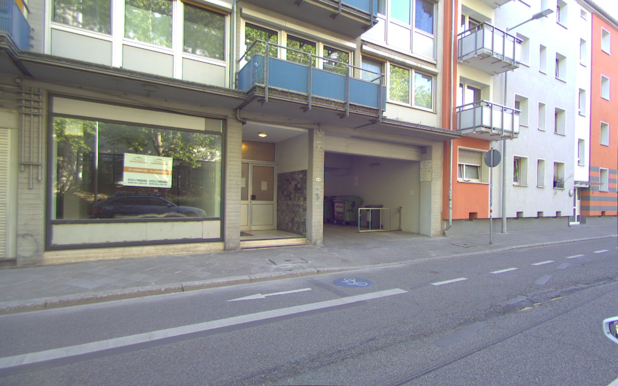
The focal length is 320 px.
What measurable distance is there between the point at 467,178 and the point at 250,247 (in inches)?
392

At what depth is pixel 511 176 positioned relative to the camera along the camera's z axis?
615 inches

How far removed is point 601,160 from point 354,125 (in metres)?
19.4

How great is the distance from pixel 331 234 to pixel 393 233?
2488 mm

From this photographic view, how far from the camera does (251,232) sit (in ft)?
36.2

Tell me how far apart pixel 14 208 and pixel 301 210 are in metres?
6.62

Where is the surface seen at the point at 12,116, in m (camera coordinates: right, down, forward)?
(-5.80, -1.48, 6.16)

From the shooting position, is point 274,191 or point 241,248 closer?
point 241,248

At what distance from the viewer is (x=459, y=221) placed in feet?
43.0

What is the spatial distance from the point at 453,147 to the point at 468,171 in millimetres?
2061

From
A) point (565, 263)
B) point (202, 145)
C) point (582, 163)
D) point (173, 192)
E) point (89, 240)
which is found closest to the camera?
point (89, 240)

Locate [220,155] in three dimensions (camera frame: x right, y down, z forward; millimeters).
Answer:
(-2343, -981, 8197)

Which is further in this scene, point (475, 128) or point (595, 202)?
point (595, 202)

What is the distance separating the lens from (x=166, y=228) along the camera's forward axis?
7.56 metres

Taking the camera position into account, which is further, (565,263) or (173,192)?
(173,192)

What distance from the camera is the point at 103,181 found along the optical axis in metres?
18.6

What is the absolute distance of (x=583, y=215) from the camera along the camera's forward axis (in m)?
18.9

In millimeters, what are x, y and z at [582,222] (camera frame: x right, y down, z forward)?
(16218, 1535, 18937)

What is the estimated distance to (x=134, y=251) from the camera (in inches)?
283

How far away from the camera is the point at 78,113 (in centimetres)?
667

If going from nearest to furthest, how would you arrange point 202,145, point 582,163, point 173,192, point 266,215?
1. point 202,145
2. point 266,215
3. point 173,192
4. point 582,163

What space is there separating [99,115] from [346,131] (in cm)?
659

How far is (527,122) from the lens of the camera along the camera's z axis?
603 inches
